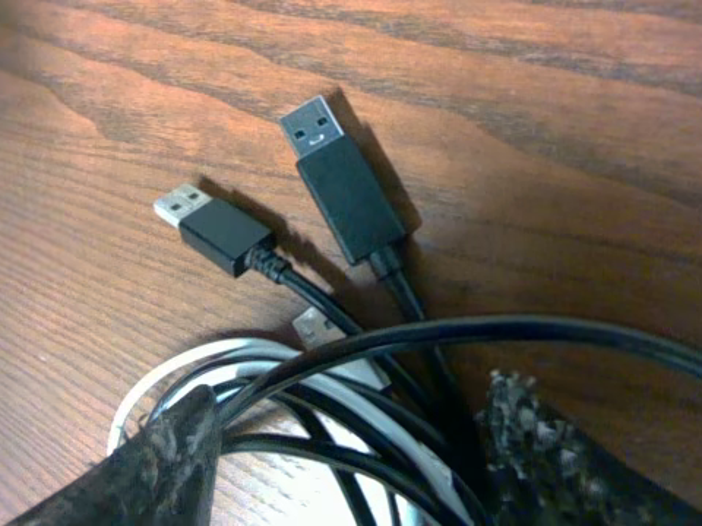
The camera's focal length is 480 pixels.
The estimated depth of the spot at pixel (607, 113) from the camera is 3.6 in.
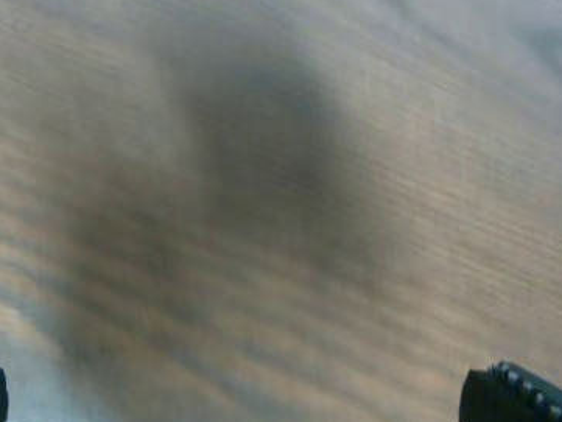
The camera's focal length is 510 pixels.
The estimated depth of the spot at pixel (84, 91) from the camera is 9.1 in.
